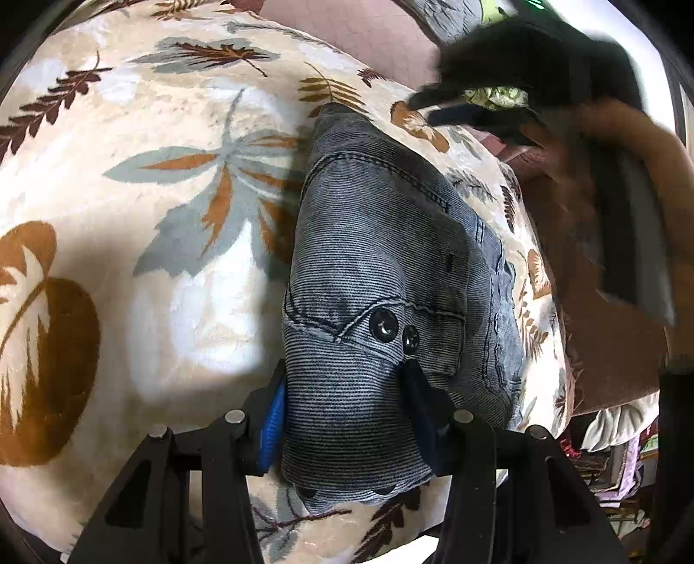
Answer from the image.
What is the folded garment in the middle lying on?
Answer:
A cream cloth with a leaf print
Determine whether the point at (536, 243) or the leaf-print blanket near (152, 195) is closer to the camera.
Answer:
The leaf-print blanket near (152, 195)
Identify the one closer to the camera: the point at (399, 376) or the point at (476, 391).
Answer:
The point at (399, 376)
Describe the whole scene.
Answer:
A folded dark grey-blue garment with dark buttons lies on a cream cloth printed with brown and grey leaves. Black gripper parts reach in from the bottom edge, and a blurry hand holding a dark device is at the upper right. Some cloth and other items can be seen off to the right.
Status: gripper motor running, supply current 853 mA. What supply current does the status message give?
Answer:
The supply current is 853 mA.
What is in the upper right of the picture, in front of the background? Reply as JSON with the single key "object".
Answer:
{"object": "a blurry hand holding a dark device"}
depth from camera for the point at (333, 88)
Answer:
24.7 centimetres
